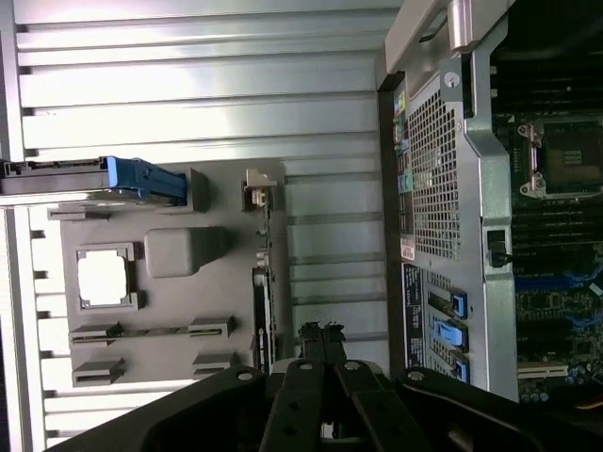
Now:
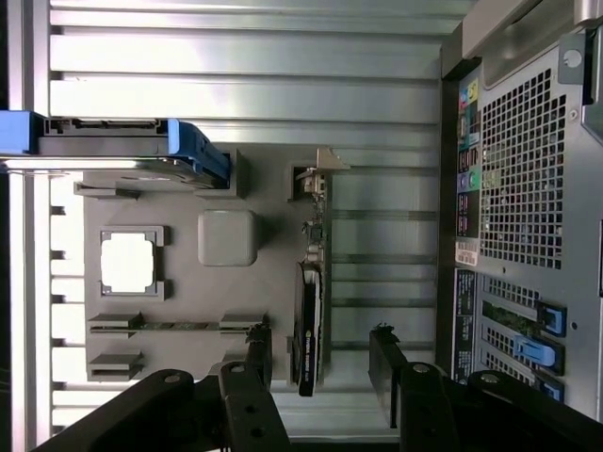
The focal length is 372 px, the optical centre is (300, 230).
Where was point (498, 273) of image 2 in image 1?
[428, 266]
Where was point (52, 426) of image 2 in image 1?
[45, 431]
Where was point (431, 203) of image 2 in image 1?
[378, 205]
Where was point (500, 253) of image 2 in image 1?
[427, 248]
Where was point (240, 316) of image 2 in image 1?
[208, 319]
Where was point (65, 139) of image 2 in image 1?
[23, 179]
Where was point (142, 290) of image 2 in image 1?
[118, 302]
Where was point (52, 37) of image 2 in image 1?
[21, 77]
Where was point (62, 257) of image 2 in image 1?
[45, 276]
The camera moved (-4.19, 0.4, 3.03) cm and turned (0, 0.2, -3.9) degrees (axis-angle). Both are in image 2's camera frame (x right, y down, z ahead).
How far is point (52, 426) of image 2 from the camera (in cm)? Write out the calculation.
Match in image 1: (45, 431)
Lens distortion: small
Corrected for the turn = (45, 431) rotated by (0, -0.2, 3.9) degrees = (30, 414)
Shift in x = 30 - 52 = -22 px
Pixels from centre = 30 - 300 = -270 px
Depth = (focal length * move right - pixels from centre * move ahead) / shift = (372 * (-4.19) - (-270) * 3.03) / (-22) = (-1558.68 - (-818.1)) / (-22) = -740.58 / (-22) = 33.7 cm
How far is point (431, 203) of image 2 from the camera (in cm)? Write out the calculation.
Match in image 1: (378, 205)
Lens distortion: small
Corrected for the turn = (378, 205) rotated by (0, -0.2, 3.9) degrees = (378, 210)
Shift in x = 378 - 431 = -53 px
Pixels from centre = 378 - 300 = 78 px
Depth = (focal length * move right - pixels from centre * move ahead) / shift = (372 * (-4.19) - 78 * 3.03) / (-53) = (-1558.68 - 236.34) / (-53) = -1795.02 / (-53) = 33.9 cm
